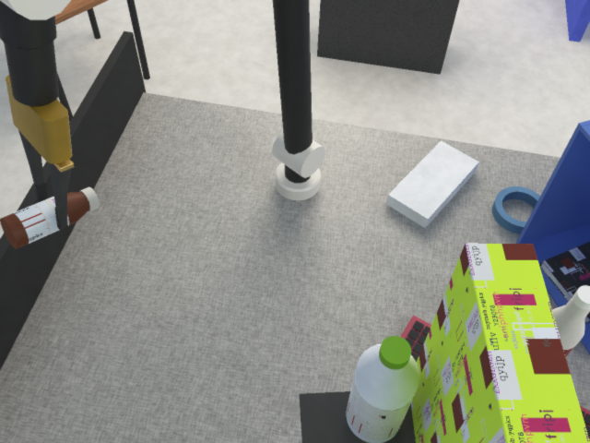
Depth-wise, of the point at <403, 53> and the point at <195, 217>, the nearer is the point at <195, 217>.
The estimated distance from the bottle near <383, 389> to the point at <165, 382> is 0.524 meters.
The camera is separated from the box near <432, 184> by 1.278 meters.
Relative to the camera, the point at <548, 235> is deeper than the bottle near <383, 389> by 0.602 meters.
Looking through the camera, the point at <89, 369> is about 1.057 meters away.
